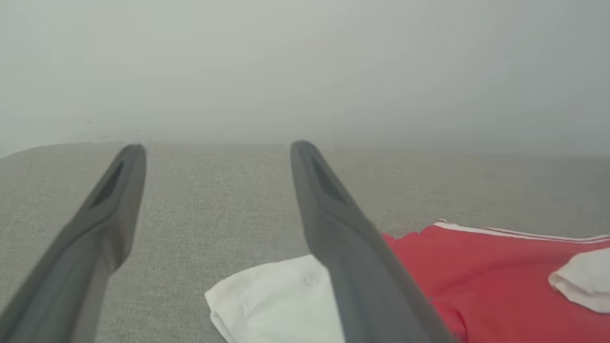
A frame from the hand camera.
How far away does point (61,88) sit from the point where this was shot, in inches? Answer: 23.0 inches, roughly.
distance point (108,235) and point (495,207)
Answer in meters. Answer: Roughly 0.376 meters in a straight line.
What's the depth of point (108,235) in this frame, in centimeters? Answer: I'd estimate 7.3 centimeters.
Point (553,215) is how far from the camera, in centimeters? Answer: Estimated at 37.7 centimeters.
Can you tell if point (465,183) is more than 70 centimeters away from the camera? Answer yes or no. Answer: No
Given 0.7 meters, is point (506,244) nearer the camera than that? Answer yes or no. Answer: Yes
